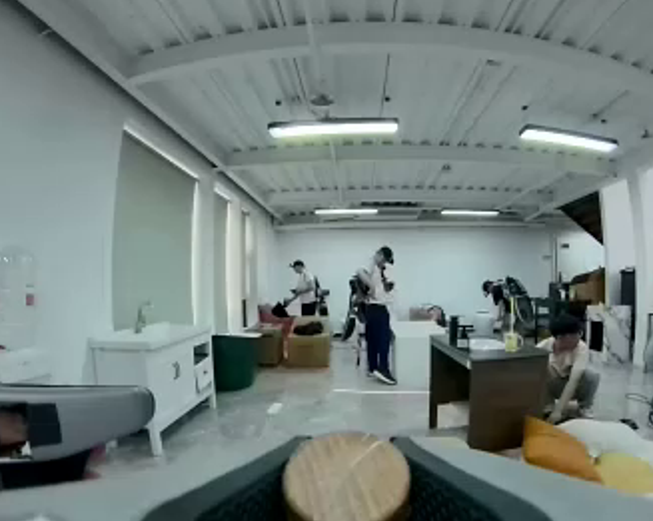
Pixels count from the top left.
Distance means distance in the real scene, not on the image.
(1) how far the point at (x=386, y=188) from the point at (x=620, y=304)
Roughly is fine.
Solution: I get 4.3 m.
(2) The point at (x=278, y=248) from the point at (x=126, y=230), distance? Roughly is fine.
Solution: Around 3.1 m, point to point.
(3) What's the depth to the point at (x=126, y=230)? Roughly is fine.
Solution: About 2.5 m.
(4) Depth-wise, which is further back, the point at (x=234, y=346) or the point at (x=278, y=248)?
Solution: Looks like the point at (x=278, y=248).
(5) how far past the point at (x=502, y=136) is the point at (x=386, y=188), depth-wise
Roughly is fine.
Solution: Roughly 1.9 m farther from the camera.
